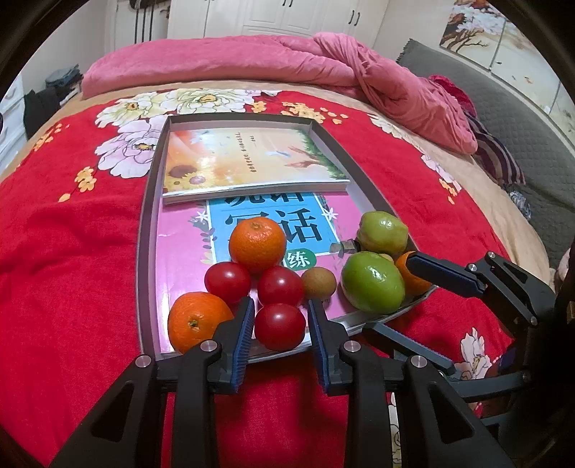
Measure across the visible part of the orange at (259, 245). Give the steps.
Actual size: about 4.0 cm
Endpoints: (235, 227), (281, 261)
Apparent size = sqrt((281 - 235)^2 + (261 - 227)^2) = 57 px
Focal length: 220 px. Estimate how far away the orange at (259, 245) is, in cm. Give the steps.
Distance from the camera = focal length * actual size / apparent size = 220 * 4.0 / 57 = 15.4 cm
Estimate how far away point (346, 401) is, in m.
0.123
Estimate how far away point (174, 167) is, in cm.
20.2
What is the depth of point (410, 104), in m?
0.472
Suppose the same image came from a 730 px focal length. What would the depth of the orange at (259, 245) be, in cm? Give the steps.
Distance from the camera = focal length * actual size / apparent size = 730 * 4.0 / 57 = 51.2 cm
